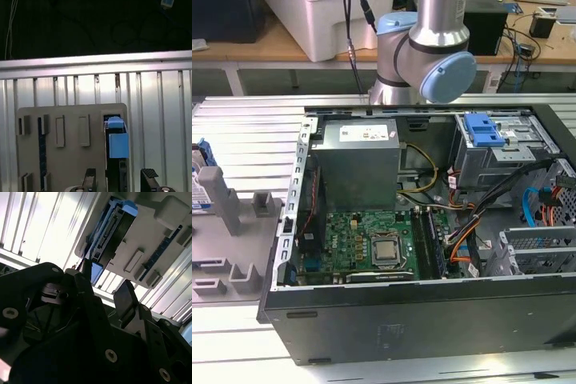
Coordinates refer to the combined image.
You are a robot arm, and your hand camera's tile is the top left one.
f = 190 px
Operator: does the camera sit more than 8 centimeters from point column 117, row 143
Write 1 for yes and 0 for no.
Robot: 1
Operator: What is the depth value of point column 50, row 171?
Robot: Roughly 35.6 centimeters.
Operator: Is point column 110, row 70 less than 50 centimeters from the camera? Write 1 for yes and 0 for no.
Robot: 1
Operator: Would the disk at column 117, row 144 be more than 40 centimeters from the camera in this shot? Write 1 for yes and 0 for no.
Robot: 0
